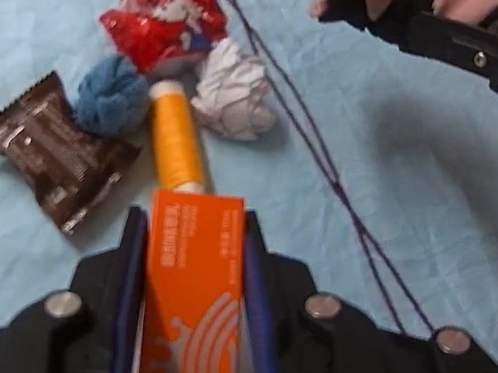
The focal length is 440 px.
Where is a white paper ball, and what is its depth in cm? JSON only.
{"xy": [232, 98], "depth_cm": 18.3}
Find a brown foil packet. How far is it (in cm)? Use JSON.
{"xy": [58, 159], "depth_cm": 16.5}
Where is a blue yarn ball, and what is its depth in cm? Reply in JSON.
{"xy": [109, 94], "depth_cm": 16.9}
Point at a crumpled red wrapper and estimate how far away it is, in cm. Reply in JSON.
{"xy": [163, 15], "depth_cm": 19.3}
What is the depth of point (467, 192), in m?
0.196
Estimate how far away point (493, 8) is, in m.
0.152
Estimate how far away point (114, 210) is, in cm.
16.9
